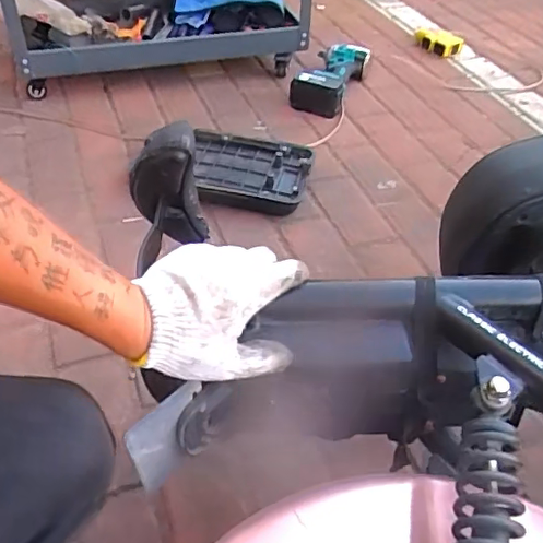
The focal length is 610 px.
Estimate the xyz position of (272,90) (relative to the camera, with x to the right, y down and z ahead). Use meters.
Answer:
(0.003, -0.454, 1.506)

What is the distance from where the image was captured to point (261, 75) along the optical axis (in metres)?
1.538

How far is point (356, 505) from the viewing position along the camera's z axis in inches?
17.64

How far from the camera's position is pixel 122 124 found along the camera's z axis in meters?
1.313

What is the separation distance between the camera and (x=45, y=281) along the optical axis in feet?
1.321

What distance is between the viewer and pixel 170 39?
1341 mm

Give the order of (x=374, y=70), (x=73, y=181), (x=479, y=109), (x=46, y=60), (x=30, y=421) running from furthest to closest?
(x=374, y=70)
(x=479, y=109)
(x=46, y=60)
(x=73, y=181)
(x=30, y=421)

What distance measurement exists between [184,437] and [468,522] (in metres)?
0.248

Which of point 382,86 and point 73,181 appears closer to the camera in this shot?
point 73,181

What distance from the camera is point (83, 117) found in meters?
1.356

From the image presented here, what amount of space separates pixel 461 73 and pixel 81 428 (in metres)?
1.470

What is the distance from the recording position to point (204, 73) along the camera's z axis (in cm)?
151.2

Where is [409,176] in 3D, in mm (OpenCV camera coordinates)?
(270, -187, 1199)

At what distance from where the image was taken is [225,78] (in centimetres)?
152.3

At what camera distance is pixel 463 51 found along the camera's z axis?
1643 mm

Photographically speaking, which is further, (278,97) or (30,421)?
(278,97)

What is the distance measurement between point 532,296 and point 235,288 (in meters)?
0.263

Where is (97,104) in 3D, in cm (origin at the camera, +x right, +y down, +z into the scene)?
(-40.8, -39.3, 140.3)

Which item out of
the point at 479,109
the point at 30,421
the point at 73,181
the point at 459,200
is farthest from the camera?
the point at 479,109

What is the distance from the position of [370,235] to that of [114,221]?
453 millimetres

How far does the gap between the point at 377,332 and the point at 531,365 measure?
124mm

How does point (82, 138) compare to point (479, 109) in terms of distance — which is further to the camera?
point (479, 109)

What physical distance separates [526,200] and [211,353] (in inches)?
14.11
